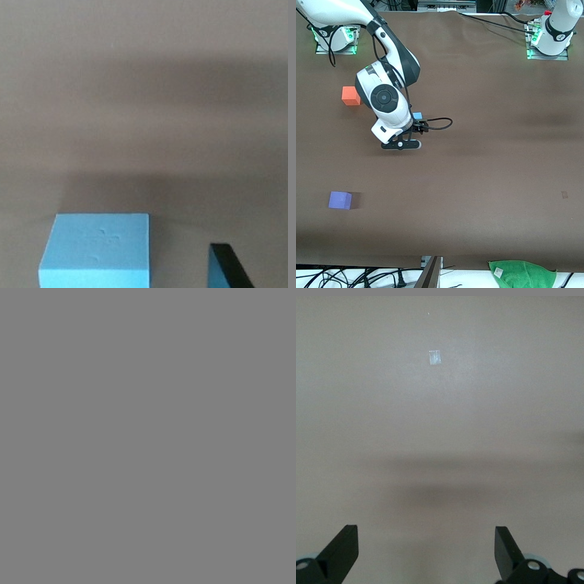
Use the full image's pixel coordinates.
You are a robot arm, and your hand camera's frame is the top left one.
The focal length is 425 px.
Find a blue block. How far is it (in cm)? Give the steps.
Pixel: (96, 281)
Edges: (40, 285), (150, 285)
Apparent size = 150 - 40 = 110 px
Real size ≈ 5.9 cm
Distance = focal length * real size / apparent size = 425 * 5.9 / 110 = 22.8 cm
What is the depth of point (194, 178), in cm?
26.9
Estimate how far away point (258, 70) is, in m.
0.250
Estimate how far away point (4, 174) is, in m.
0.274
